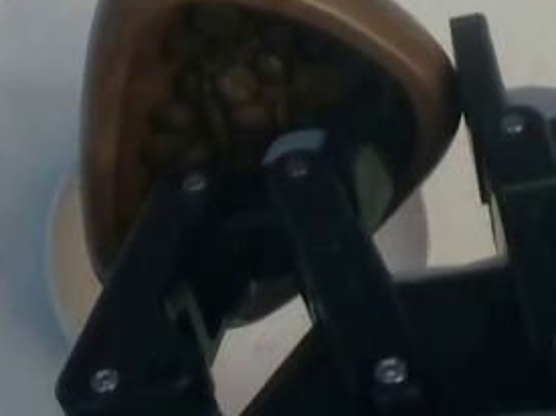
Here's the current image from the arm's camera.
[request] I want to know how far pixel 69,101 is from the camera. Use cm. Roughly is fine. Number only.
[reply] 41
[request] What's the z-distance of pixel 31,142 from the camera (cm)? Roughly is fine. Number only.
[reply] 41
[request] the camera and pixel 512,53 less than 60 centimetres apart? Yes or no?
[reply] yes
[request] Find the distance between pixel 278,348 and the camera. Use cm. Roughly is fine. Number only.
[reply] 43
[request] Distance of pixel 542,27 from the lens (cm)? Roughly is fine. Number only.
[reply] 42
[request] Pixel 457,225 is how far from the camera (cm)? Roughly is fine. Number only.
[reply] 44
